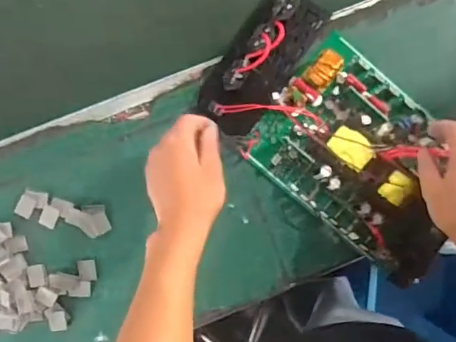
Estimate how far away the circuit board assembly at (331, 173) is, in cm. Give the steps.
Opposite edges: (274, 103), (444, 241)
Real size ~ 26.2 cm
Size in the image = sqrt((444 - 274)**2 + (241 - 103)**2) = 219 px
Focal length ~ 480 px
Depth = focal length * real size / size in the image = 480 * 26.2 / 219 = 57.4 cm
